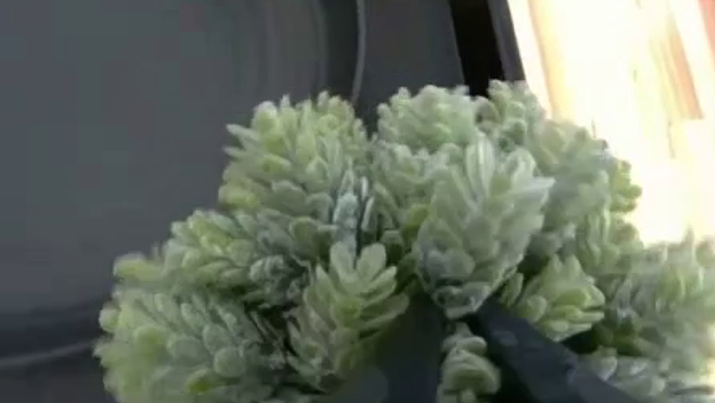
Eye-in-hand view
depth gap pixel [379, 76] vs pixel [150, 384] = 5.3 inches
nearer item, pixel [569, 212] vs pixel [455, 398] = pixel [455, 398]
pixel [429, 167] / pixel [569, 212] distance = 1.3 inches
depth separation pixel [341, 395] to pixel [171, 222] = 5.7 inches
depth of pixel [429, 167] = 4.4 inches
